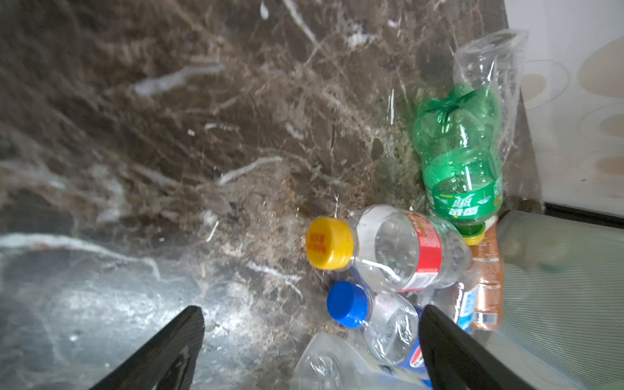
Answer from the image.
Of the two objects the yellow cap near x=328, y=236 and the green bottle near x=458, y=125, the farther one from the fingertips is the green bottle.
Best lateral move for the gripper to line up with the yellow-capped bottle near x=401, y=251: right.
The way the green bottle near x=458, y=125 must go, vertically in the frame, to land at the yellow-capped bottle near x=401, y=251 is down.
